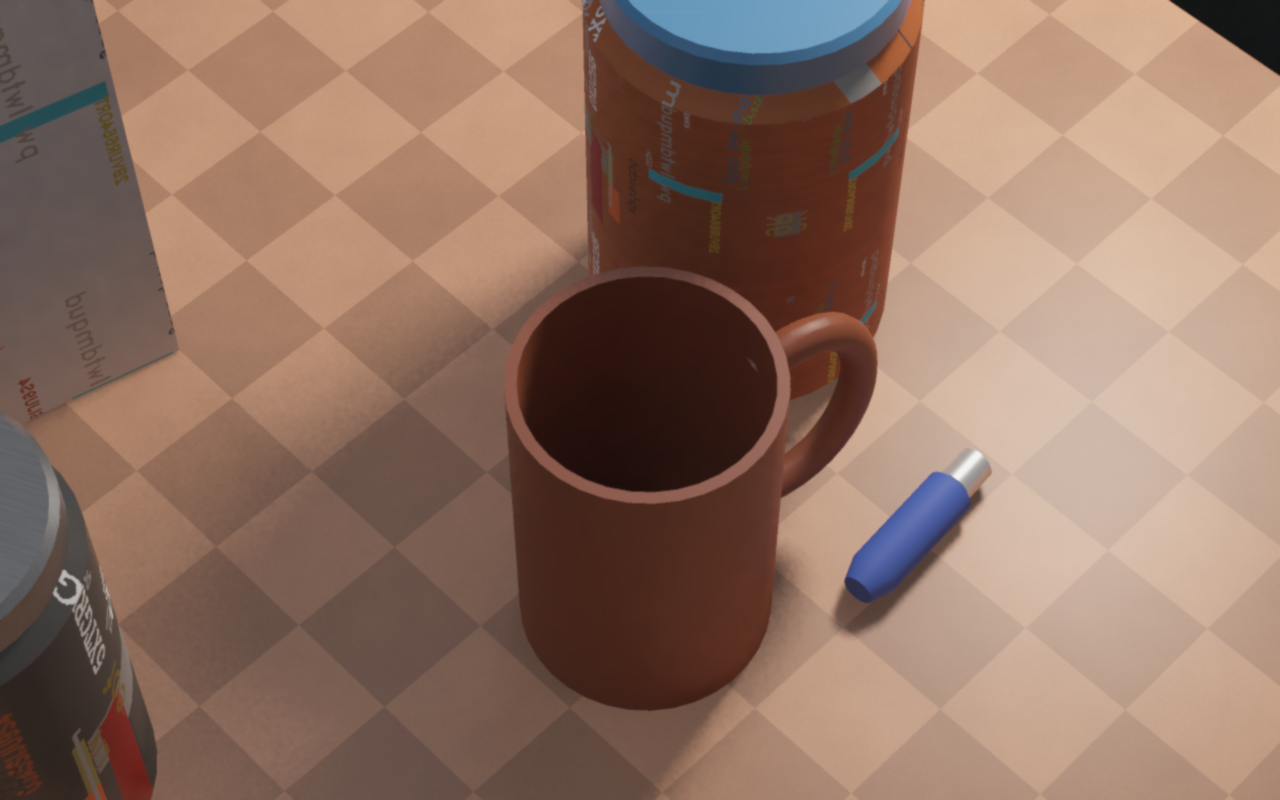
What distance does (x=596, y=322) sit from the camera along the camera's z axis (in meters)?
0.669

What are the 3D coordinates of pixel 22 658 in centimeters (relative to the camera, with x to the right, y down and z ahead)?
(-13.6, 5.7, 58.7)

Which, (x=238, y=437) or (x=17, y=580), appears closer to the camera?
(x=17, y=580)

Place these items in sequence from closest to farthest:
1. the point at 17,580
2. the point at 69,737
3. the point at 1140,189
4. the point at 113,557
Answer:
the point at 17,580 → the point at 69,737 → the point at 113,557 → the point at 1140,189

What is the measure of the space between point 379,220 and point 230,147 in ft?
0.179

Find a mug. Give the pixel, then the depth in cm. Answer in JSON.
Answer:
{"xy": [652, 424], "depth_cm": 71.2}

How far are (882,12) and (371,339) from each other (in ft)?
0.664

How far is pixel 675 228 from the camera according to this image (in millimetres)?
693

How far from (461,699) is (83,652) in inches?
5.11

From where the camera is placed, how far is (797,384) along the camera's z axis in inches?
29.55

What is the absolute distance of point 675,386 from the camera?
27.39 inches

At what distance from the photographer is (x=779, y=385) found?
0.639 m

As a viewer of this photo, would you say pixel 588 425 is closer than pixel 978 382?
Yes

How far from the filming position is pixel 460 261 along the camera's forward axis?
790mm

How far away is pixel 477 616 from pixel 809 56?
0.606ft

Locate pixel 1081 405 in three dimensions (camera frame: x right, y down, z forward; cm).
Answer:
(12.6, 0.2, 76.2)

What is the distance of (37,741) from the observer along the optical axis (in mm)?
612

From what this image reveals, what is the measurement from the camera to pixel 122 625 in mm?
722
